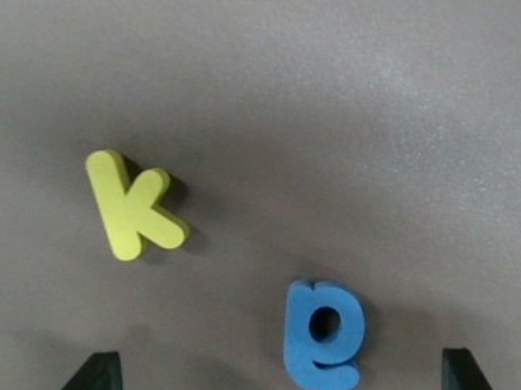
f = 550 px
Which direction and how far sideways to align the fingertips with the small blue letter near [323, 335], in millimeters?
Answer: right 12 millimeters
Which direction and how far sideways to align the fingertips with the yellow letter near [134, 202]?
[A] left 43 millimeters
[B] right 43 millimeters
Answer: [A]
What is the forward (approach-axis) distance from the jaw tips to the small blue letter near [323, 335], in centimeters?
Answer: 0.5 centimeters
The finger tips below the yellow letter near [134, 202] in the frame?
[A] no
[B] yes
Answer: [B]
